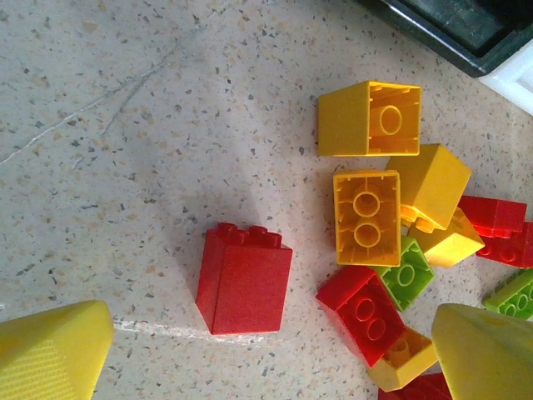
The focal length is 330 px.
- What translation, sideways and vertical only, points the jaws at the yellow lego near (367,118)?
- right 4.0 centimeters, then up 4.1 centimeters
- After a 20 centimeters push forward along its pointing axis, is the end effector still shy of the yellow lego near (367,118)? Answer yes or no.
- no
- Is 10 centimeters more than the distance from the fingertips to the red lego near (245,264)? Answer yes or no.
- yes
